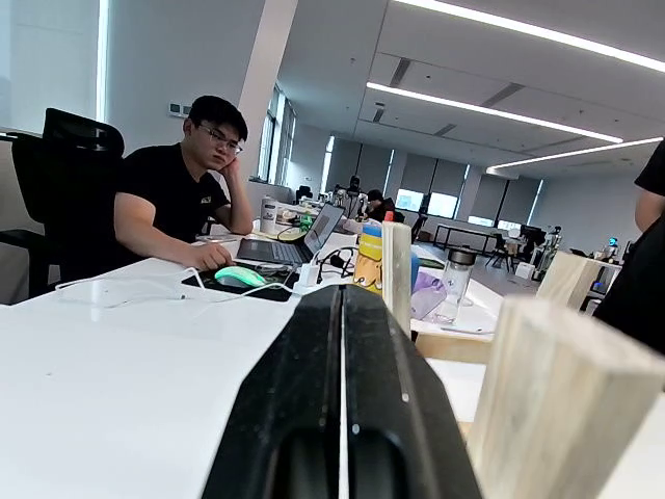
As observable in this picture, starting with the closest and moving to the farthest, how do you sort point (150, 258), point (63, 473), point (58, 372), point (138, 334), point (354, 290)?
1. point (354, 290)
2. point (63, 473)
3. point (58, 372)
4. point (138, 334)
5. point (150, 258)

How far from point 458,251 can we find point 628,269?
1.684ft

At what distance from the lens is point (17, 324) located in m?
0.410

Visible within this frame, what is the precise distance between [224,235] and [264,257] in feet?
1.131

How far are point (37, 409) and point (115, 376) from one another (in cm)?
7.4

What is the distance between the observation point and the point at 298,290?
76.4cm

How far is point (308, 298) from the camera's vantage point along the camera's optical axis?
0.084 m

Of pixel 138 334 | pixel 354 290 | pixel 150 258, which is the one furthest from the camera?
pixel 150 258

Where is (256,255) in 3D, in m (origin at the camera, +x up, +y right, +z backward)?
(0.054, -0.274, -1.037)

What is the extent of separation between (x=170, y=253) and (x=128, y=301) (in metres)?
0.292

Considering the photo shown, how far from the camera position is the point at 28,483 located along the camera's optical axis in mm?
224

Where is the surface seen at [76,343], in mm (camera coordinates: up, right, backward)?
(-92, -337, -404)

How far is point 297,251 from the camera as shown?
1213 mm

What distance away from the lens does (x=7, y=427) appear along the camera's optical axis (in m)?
0.263

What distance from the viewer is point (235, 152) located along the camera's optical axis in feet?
3.795

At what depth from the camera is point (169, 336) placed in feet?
1.542

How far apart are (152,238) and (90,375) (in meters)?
0.584

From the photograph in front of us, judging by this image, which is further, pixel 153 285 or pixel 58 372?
pixel 153 285

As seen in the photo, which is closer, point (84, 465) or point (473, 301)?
point (84, 465)

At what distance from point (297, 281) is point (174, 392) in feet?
1.438

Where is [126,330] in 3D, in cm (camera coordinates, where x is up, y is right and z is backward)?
(-8.6, -31.1, -46.2)

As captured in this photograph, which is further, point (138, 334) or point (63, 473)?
point (138, 334)

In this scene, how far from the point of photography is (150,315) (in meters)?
0.521
